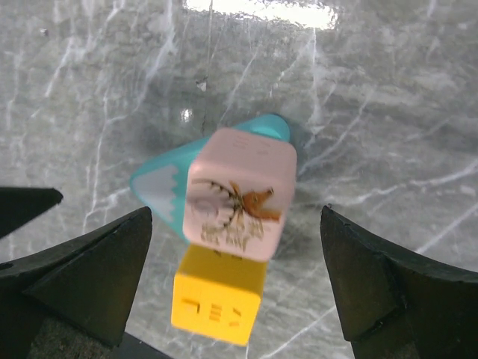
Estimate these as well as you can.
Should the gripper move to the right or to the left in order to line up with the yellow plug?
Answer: left
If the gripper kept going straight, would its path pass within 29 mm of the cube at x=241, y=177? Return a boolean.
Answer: true
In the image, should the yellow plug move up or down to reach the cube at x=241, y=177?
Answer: up
